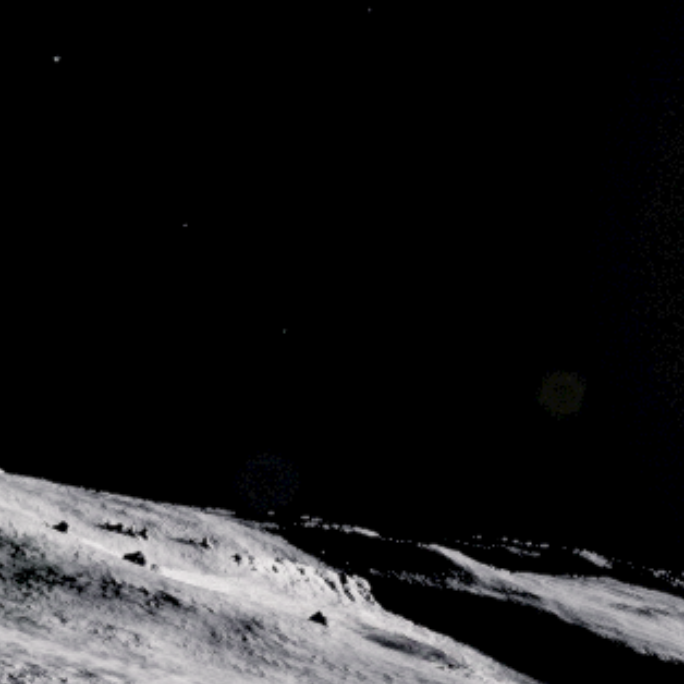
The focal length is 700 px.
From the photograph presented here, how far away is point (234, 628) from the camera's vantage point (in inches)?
2420

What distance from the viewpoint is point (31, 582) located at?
216ft

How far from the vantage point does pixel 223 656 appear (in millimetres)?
50101

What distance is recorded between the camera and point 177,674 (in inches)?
1484

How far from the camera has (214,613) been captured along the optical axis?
66051 millimetres

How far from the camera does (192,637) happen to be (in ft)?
181

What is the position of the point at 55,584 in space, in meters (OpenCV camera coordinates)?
(-25.89, 23.35, 66.13)

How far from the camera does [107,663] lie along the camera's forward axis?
108 ft

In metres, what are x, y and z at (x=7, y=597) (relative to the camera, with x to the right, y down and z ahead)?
(-26.12, 21.20, 57.41)

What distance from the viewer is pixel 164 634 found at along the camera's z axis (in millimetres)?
53695

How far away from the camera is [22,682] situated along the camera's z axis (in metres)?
20.9

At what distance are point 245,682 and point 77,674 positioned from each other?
18612 millimetres

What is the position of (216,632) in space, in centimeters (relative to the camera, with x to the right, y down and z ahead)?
(-1030, 2542, 5844)
